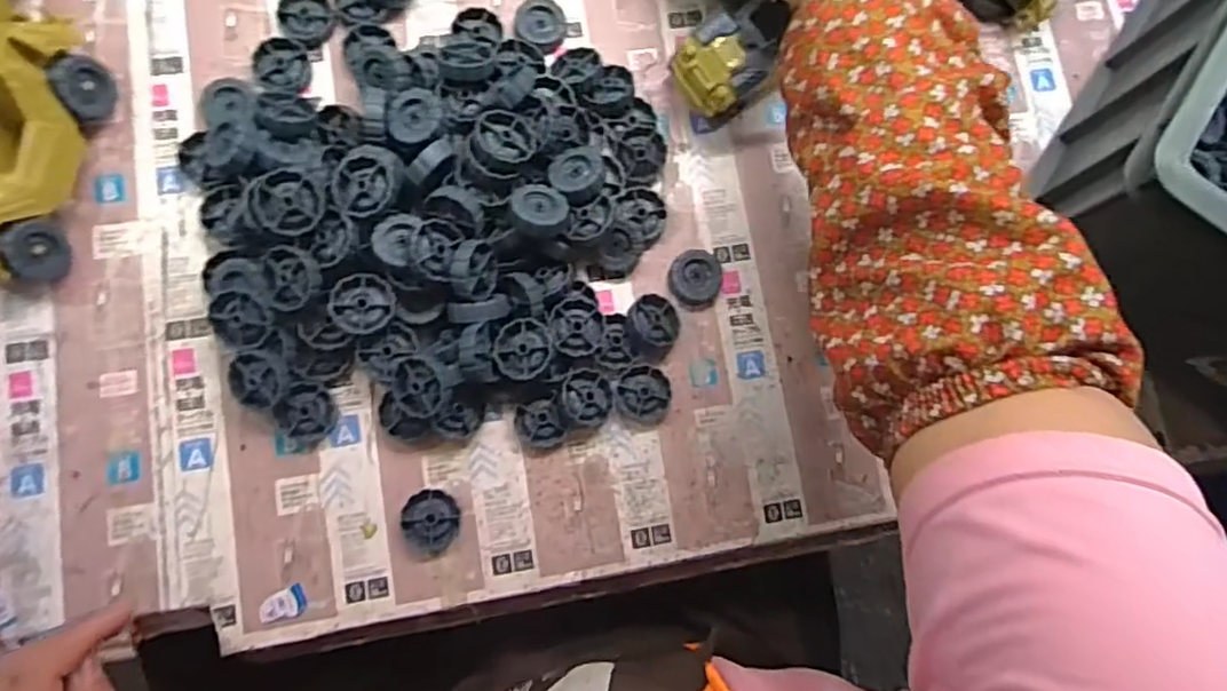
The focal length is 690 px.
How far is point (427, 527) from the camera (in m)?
0.452
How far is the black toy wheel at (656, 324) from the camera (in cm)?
48.4
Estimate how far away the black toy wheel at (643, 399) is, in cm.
48.2
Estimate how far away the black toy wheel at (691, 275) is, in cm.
49.7
